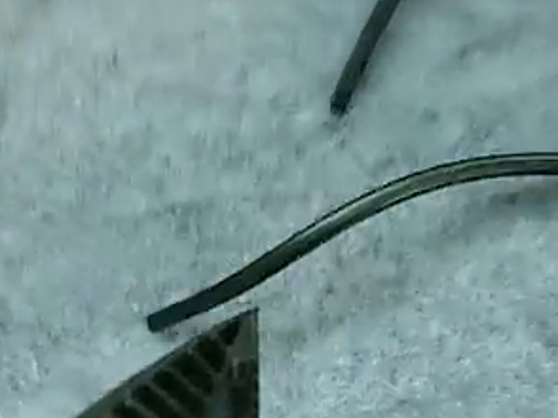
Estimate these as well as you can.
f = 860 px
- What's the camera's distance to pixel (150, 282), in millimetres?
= 223
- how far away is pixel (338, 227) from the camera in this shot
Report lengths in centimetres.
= 20.1
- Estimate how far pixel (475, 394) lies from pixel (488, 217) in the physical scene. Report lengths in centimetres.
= 4.4
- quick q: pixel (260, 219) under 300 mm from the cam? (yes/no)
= yes
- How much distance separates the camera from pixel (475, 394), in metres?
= 0.212
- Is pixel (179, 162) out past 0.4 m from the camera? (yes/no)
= no
